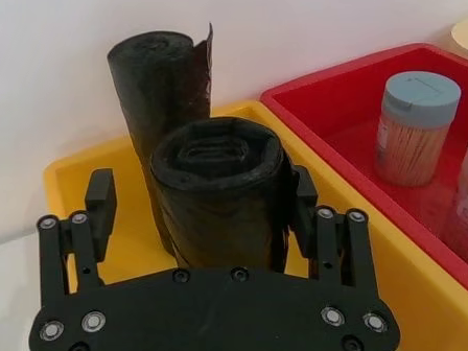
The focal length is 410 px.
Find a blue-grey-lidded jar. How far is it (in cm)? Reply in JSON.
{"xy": [420, 102], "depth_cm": 28.5}
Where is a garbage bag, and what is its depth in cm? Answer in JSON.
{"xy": [223, 168], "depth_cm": 16.2}
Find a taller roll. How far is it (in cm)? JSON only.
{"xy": [160, 72], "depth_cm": 20.7}
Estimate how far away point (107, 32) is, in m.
0.294
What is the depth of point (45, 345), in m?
0.099
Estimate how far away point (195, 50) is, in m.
0.215
